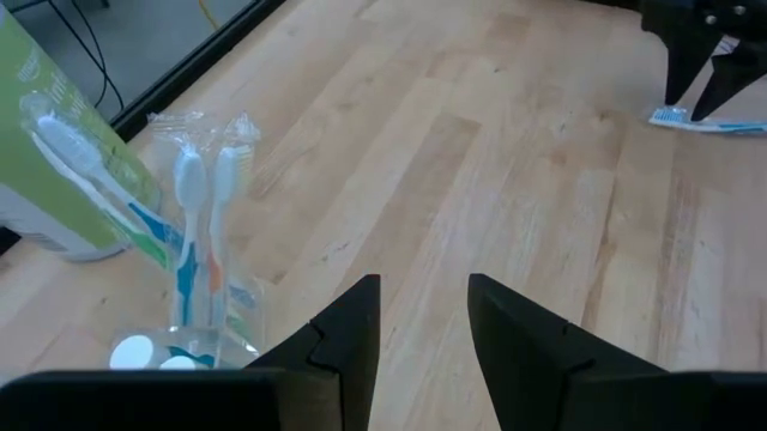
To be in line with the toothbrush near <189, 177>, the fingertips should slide 10.5 cm to the left.
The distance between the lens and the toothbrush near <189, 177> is 18.6 cm.
